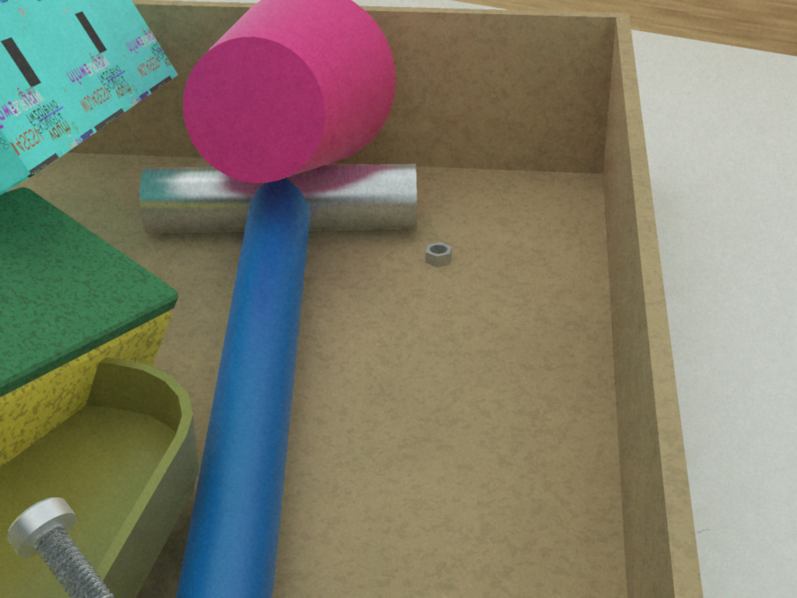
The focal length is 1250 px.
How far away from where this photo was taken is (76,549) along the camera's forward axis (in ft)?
0.933

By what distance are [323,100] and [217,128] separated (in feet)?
0.134

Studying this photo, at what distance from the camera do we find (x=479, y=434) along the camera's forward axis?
40.1cm

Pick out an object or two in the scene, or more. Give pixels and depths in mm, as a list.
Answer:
- cup (289, 89): 442 mm
- hammer (260, 344): 400 mm

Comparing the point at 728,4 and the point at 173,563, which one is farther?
the point at 728,4

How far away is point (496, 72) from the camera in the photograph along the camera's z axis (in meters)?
0.534

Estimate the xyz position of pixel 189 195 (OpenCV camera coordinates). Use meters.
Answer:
(-0.083, -0.041, 0.497)

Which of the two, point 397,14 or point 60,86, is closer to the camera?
point 60,86

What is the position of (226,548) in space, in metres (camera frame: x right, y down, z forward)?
(-0.044, 0.064, 0.322)

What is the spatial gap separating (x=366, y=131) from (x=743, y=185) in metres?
0.171

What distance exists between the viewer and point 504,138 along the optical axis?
0.551 m

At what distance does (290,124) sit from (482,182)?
5.03 inches

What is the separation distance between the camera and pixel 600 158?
551mm

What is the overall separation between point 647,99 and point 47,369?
382mm

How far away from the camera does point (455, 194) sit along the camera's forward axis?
1.771 ft

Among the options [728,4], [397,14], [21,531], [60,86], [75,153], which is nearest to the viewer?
[21,531]

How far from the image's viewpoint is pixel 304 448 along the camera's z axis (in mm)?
396

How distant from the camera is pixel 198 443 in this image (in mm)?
399
